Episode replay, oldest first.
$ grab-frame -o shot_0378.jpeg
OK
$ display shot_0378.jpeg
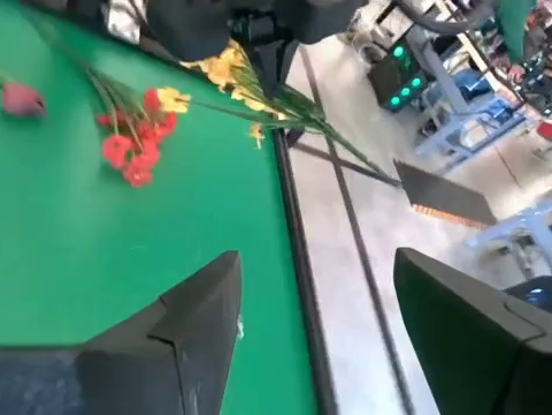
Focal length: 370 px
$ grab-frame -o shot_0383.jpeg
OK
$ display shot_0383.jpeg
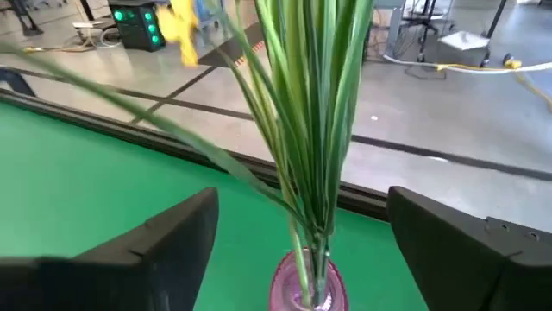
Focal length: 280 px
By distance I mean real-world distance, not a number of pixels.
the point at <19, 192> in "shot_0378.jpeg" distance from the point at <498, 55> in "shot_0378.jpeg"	365cm
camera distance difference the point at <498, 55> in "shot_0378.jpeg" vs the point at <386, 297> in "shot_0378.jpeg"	103cm
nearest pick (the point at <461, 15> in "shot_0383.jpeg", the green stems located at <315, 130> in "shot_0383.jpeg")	The green stems located at <315, 130> in "shot_0383.jpeg"
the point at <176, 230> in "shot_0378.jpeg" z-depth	50cm
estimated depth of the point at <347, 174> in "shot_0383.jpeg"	154cm
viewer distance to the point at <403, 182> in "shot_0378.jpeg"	289cm
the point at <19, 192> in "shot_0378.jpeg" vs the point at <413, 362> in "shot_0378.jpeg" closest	The point at <19, 192> in "shot_0378.jpeg"
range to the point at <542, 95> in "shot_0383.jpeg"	204cm
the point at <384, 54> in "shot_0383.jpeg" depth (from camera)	270cm
